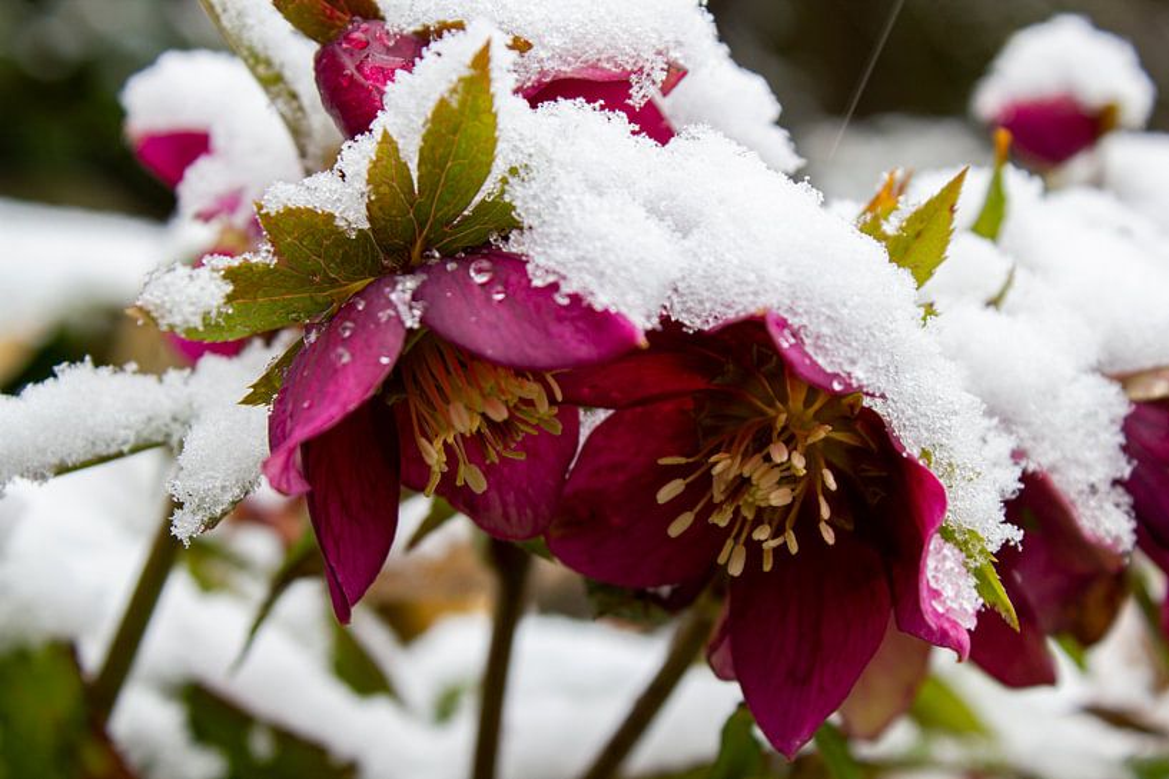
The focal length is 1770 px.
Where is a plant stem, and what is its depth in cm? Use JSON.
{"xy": [135, 621], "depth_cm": 31.3}
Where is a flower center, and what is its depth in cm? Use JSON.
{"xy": [769, 463], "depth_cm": 26.4}
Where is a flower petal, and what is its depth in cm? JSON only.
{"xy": [913, 541], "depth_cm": 23.5}
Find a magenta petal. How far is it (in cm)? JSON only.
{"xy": [518, 315], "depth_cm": 21.8}
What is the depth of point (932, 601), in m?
0.219
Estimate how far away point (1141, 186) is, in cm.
41.4
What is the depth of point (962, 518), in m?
0.226
